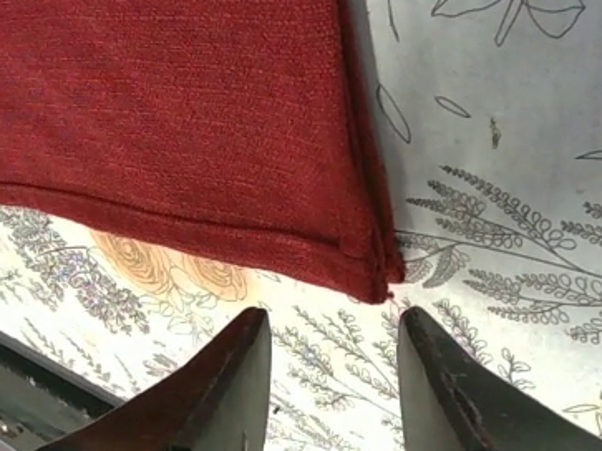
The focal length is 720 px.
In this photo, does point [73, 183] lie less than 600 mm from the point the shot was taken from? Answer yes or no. yes
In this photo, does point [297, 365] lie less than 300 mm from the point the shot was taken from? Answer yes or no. yes
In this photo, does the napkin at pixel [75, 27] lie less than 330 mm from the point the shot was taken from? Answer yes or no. yes
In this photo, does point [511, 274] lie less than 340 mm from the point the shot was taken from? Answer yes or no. yes
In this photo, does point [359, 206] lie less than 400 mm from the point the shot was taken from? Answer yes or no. yes
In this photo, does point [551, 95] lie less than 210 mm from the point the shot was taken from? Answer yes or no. yes
